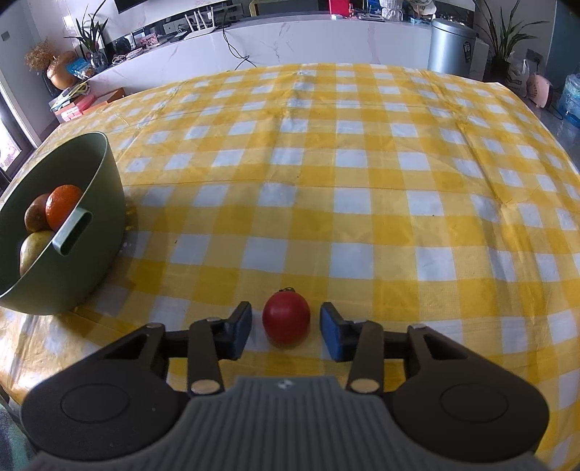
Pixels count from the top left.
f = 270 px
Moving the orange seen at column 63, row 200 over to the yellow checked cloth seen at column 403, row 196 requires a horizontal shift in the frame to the right.
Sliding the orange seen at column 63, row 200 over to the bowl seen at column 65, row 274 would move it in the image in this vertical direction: down.
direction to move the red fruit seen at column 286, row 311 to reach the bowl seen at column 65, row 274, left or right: left
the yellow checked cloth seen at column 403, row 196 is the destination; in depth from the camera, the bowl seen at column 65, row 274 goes farther
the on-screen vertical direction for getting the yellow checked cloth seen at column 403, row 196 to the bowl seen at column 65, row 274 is down
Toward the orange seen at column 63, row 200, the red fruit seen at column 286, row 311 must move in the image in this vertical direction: up.
